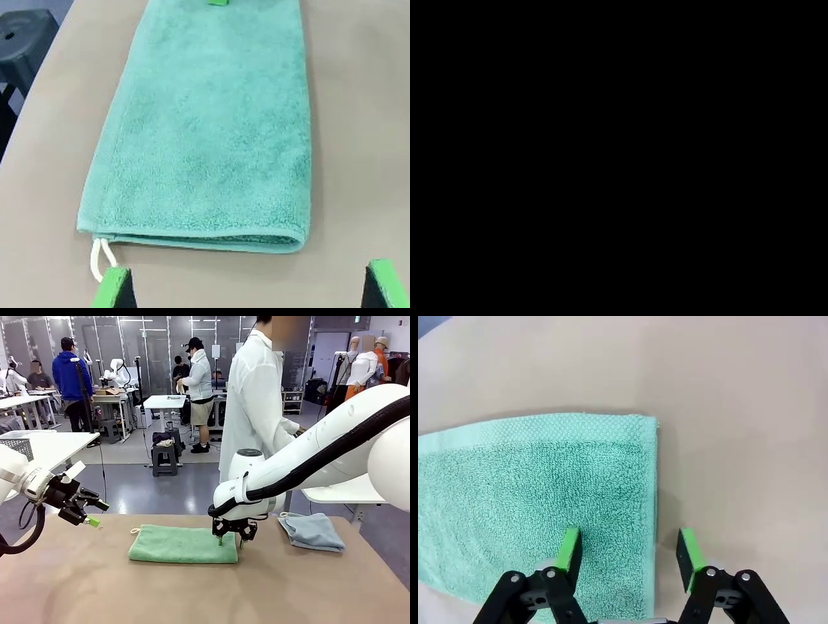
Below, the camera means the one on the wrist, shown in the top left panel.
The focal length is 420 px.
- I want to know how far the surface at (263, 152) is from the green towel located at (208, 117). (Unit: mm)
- 61 mm
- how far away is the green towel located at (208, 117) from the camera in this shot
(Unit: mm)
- 369 mm
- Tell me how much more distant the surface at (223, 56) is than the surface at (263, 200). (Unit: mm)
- 105 mm
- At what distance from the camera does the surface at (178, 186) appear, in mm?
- 332 mm
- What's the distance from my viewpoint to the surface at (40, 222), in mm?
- 325 mm
